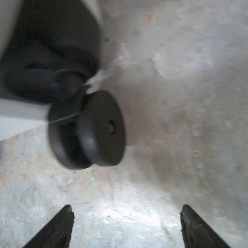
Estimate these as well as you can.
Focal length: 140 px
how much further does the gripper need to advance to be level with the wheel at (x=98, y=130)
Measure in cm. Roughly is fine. 2
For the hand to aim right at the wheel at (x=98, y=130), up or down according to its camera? up
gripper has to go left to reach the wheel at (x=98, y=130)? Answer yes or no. yes
